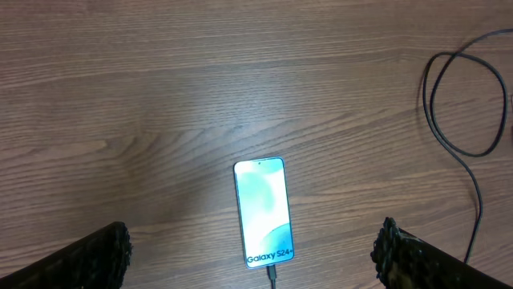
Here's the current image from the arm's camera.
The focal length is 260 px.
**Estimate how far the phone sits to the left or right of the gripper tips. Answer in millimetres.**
Right by 12mm

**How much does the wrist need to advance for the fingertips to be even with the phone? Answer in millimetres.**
Roughly 233mm

